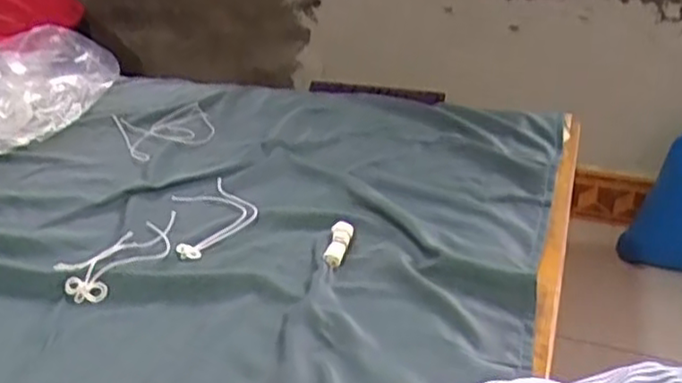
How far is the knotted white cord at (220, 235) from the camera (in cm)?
72.4
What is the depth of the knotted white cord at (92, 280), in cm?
64.9
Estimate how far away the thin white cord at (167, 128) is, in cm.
90.2
